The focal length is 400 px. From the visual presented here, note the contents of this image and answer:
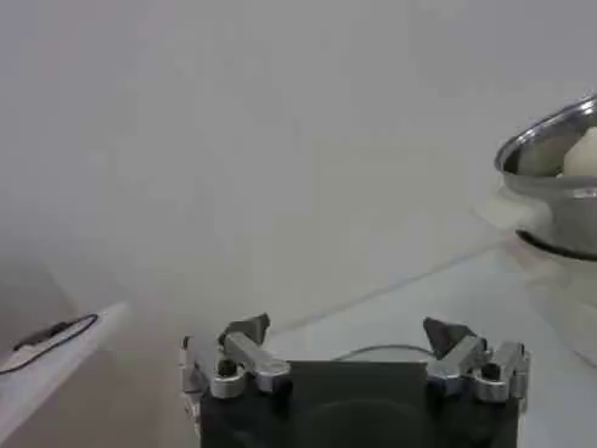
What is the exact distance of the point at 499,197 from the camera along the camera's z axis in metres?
0.373

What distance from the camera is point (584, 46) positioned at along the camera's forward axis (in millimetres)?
571

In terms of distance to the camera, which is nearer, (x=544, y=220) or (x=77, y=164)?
(x=544, y=220)

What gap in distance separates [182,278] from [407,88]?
0.526 metres

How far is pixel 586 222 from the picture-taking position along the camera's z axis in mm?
290

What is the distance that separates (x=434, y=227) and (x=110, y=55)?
60.2cm

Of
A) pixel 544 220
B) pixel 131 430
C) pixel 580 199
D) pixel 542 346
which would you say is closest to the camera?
pixel 580 199

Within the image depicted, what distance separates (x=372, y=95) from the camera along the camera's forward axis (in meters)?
0.631

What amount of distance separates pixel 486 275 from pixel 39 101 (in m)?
0.786

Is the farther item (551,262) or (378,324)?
(378,324)

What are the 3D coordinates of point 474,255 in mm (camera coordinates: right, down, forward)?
(319, 56, 700)

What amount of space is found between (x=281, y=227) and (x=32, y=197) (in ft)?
1.474

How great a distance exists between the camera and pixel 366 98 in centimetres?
63.3

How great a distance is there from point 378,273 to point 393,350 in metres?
0.183

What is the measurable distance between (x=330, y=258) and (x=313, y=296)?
8.6 centimetres

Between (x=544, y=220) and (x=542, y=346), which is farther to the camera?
(x=542, y=346)

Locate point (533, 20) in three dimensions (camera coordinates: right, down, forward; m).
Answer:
(0.350, -0.303, 0.569)

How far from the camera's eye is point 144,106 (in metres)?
0.673

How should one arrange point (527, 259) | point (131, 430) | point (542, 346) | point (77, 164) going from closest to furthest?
point (527, 259), point (542, 346), point (77, 164), point (131, 430)

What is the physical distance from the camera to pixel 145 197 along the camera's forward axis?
728 mm

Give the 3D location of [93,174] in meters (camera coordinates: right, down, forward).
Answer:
(-0.355, -0.086, 0.723)

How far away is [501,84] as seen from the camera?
1.979 ft

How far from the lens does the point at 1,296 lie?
0.829 m
